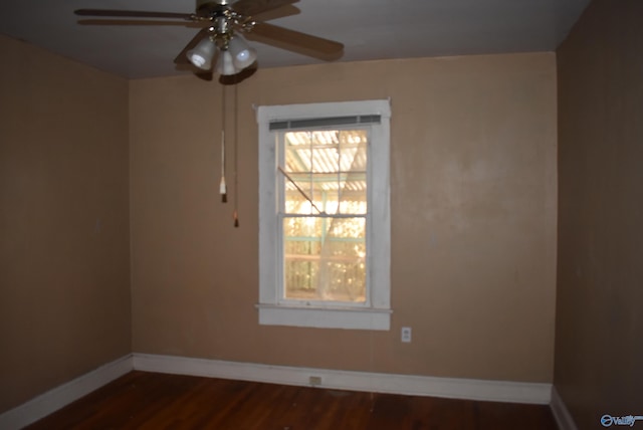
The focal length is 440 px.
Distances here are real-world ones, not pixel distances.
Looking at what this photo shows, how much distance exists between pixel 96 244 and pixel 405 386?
2708mm

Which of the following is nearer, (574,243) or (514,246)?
(574,243)

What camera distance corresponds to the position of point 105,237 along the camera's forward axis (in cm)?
365

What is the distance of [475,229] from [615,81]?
1.48 meters

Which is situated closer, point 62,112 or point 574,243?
point 574,243

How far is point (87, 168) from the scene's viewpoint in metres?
3.46

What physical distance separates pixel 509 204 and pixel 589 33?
124 cm

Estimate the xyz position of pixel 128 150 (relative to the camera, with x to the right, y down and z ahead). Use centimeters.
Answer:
(-172, -58, 389)

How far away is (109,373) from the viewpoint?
3652mm

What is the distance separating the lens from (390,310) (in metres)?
3.38

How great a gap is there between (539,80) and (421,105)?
840 mm

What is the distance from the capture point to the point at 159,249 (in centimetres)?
387

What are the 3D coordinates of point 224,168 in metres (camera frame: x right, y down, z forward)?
(-0.82, -0.40, 3.71)

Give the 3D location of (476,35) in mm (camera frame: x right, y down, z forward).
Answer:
(1021, -1179, 2873)

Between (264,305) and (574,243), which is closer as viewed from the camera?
(574,243)

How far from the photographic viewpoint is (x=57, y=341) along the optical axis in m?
3.19

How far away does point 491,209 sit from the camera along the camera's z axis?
3.25 meters

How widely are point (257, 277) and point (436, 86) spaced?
2.08 metres

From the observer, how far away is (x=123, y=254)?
384 cm

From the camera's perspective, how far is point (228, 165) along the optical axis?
12.2 feet

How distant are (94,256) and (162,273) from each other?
57 centimetres
